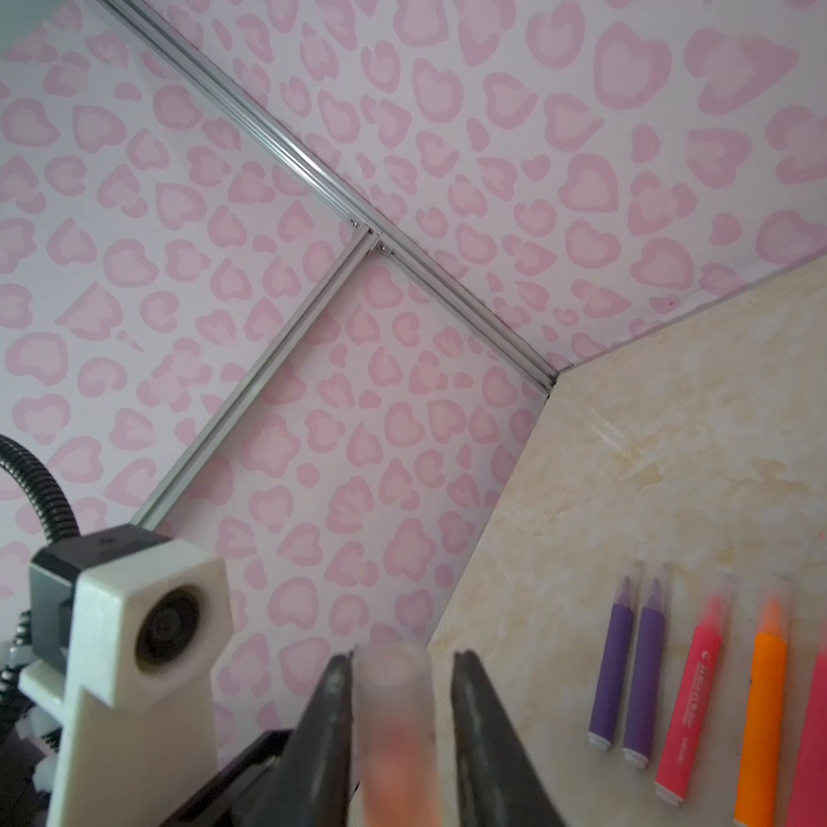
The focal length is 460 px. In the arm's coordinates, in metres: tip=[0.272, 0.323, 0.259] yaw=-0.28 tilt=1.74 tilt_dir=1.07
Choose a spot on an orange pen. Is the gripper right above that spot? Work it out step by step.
Orange pen: at (758, 768)
Going straight down, the gripper lands at: (394, 679)
Error right in the image ≈ -0.001 m
Error up in the image ≈ 0.117 m (measured in the arm's xy plane; from this camera angle, the point appears below the landing spot)
Image right, in the arm's axes = (cos(yaw), sin(yaw)) = (cos(-0.28), sin(-0.28)) = (0.961, -0.276)
Image up, in the arm's axes = (-sin(yaw), cos(yaw)) = (0.276, 0.961)
Move = error right · image right + error up · image up = -0.001 · (0.961, -0.276) + 0.117 · (0.276, 0.961) = (0.031, 0.113) m
New position = tip + move = (0.272, 0.323) + (0.031, 0.113) = (0.303, 0.436) m
Length of the move = √(0.031² + 0.113²) = 0.117 m
Lined up (within 0.02 m)? 0.117 ≥ 0.02, so no
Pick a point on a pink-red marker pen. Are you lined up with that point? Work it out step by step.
Pink-red marker pen: at (703, 656)
Going straight down, the gripper lands at: (394, 679)
Error right in the image ≈ 0.016 m
Error up in the image ≈ 0.178 m
Image right, in the arm's axes = (cos(yaw), sin(yaw)) = (cos(-0.28), sin(-0.28)) = (0.961, -0.276)
Image up, in the arm's axes = (-sin(yaw), cos(yaw)) = (0.276, 0.961)
Move = error right · image right + error up · image up = 0.016 · (0.961, -0.276) + 0.178 · (0.276, 0.961) = (0.065, 0.167) m
New position = tip + move = (0.272, 0.323) + (0.065, 0.167) = (0.337, 0.490) m
Length of the move = √(0.065² + 0.167²) = 0.179 m
Lined up (within 0.02 m)? 0.179 ≥ 0.02, so no
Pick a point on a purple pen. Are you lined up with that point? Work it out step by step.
Purple pen: at (606, 704)
Going straight down, the gripper lands at: (394, 679)
Error right in the image ≈ -0.056 m (measured in the arm's xy plane; from this camera angle, the point appears right of the landing spot)
Error up in the image ≈ 0.205 m (measured in the arm's xy plane; from this camera angle, the point appears below the landing spot)
Image right, in the arm's axes = (cos(yaw), sin(yaw)) = (cos(-0.28), sin(-0.28)) = (0.961, -0.276)
Image up, in the arm's axes = (-sin(yaw), cos(yaw)) = (0.276, 0.961)
Move = error right · image right + error up · image up = -0.056 · (0.961, -0.276) + 0.205 · (0.276, 0.961) = (0.003, 0.212) m
New position = tip + move = (0.272, 0.323) + (0.003, 0.212) = (0.275, 0.535) m
Length of the move = √(0.003² + 0.212²) = 0.212 m
Lined up (within 0.02 m)? 0.212 ≥ 0.02, so no
